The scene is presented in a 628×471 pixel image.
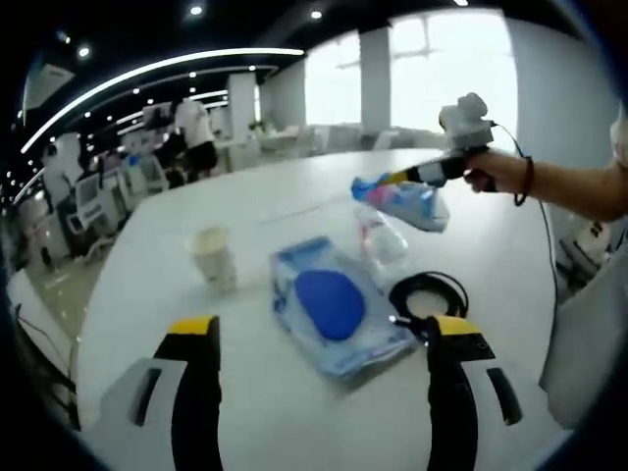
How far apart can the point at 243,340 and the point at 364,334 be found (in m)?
0.137

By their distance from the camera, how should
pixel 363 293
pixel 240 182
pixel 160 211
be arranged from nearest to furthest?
1. pixel 363 293
2. pixel 160 211
3. pixel 240 182

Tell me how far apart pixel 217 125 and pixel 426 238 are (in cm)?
600.5

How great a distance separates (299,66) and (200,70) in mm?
2335

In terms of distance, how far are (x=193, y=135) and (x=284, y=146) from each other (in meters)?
1.545

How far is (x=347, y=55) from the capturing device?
2628 mm

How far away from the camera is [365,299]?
246 millimetres

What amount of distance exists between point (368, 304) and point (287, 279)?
0.111m

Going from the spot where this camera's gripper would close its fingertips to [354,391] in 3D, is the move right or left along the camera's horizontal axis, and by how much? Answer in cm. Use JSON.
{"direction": "right", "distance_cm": 3.3}

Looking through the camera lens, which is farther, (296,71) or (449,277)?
(296,71)

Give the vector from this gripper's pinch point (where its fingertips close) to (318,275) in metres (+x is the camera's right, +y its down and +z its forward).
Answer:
(-0.003, 0.011, 0.153)

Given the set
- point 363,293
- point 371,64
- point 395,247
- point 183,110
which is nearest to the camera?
point 363,293

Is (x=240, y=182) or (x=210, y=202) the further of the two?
(x=240, y=182)

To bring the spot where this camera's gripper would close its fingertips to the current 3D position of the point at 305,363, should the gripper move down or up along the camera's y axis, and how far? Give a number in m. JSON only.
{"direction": "down", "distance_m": 0.087}

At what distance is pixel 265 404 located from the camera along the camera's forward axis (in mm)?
138

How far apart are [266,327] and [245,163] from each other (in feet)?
10.036

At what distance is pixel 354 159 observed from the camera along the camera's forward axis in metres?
1.065

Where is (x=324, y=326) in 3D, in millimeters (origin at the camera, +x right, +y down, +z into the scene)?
(2, 105, 211)

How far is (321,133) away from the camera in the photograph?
7.953ft

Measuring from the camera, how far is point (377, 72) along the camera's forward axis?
7.556 feet

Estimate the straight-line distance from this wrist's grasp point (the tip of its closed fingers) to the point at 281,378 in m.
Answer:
0.112

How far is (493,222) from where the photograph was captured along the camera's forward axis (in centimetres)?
43.0

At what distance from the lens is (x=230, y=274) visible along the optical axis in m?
0.256

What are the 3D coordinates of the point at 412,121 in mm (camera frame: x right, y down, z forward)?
(1178, -1417, 2270)

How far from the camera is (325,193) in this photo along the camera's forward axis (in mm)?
603

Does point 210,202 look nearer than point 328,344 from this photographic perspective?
No

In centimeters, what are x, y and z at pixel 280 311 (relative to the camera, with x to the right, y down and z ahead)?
(-5.0, 9.7, 23.2)
